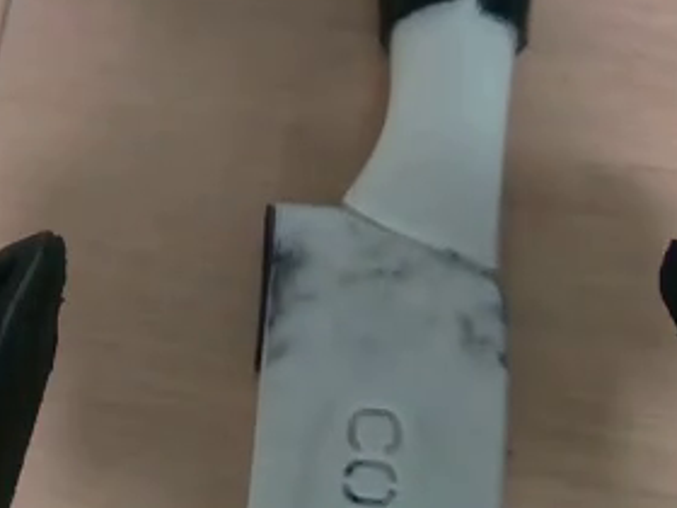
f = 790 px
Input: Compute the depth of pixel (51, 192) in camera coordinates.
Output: 16.6cm
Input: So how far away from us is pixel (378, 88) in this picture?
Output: 17.0cm
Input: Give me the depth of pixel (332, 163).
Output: 16.7cm
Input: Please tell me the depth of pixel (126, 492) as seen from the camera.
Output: 16.2cm
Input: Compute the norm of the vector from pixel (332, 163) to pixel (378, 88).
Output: 1.9cm
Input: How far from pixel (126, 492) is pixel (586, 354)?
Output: 10.0cm
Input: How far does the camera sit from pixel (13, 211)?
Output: 16.9cm
